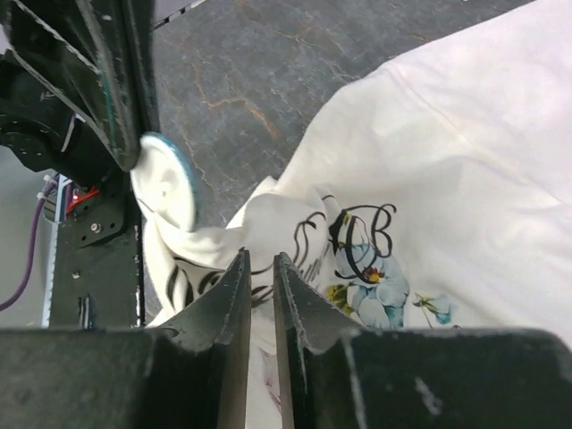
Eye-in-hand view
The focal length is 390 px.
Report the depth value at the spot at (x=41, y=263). About 435 mm.
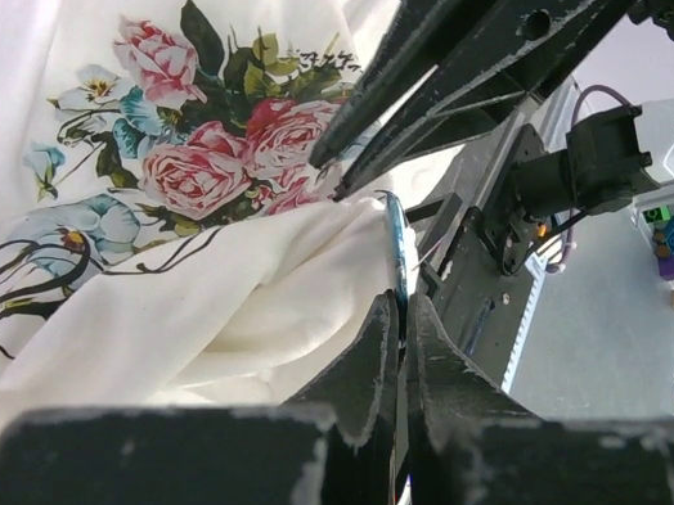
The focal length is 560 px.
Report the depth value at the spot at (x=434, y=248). About 464 mm.
